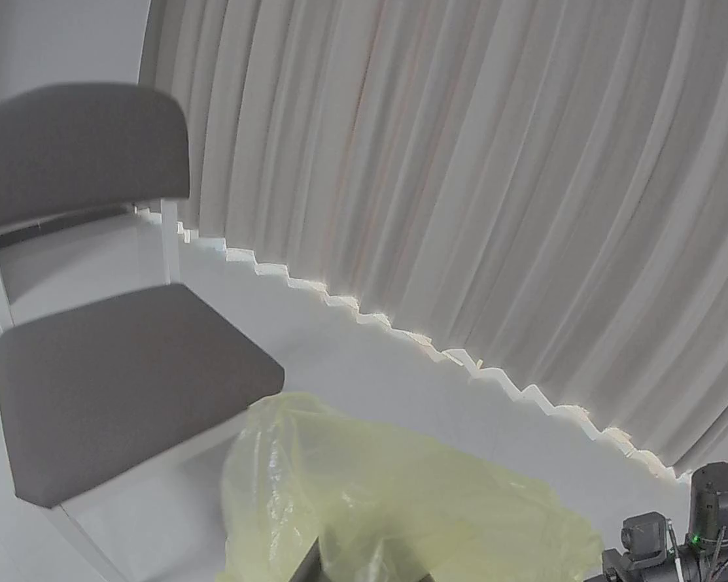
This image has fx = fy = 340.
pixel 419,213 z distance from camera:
1.36 m
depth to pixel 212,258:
1.79 m
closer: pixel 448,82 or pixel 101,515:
pixel 101,515
